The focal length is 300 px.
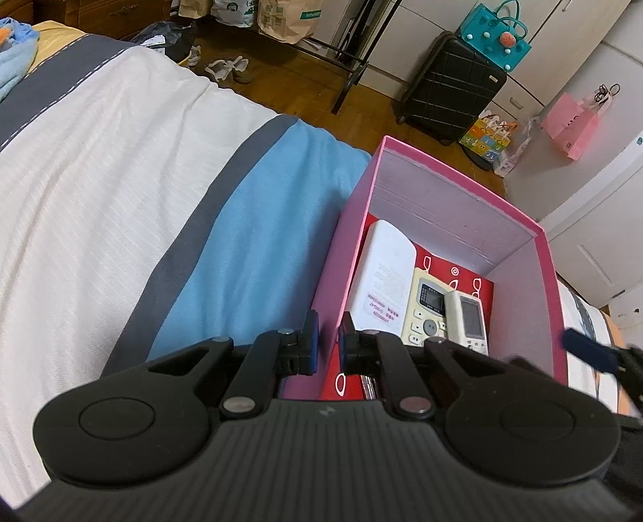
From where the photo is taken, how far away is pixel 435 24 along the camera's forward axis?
1.05 m

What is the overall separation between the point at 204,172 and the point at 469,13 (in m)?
1.43

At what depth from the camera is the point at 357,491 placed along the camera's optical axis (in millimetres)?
38

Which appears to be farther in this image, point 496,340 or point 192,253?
point 496,340

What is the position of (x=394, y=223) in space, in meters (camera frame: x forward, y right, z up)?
(0.307, 0.073, 0.027)

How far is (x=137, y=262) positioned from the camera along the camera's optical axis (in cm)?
21.0

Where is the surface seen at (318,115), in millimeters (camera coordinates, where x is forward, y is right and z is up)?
(1145, -24, 547)

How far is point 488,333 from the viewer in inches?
11.60

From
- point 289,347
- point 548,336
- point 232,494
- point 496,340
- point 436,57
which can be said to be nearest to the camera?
point 232,494

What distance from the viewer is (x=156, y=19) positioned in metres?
0.62

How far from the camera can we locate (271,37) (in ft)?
3.38

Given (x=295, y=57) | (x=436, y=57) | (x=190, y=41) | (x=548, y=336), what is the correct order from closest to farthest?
(x=548, y=336), (x=190, y=41), (x=436, y=57), (x=295, y=57)

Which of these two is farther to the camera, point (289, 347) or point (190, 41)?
point (190, 41)

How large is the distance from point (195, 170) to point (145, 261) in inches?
4.26

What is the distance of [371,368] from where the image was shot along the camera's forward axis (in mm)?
99

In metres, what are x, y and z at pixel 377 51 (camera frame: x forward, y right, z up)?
(1.257, 0.268, 0.989)

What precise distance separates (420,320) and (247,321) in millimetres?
147

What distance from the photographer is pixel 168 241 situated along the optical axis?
229mm

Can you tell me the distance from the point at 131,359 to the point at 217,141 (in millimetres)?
237

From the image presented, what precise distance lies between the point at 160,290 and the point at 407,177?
0.23 meters

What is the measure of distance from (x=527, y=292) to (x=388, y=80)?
1458mm

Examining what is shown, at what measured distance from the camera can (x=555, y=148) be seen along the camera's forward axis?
3.701 ft
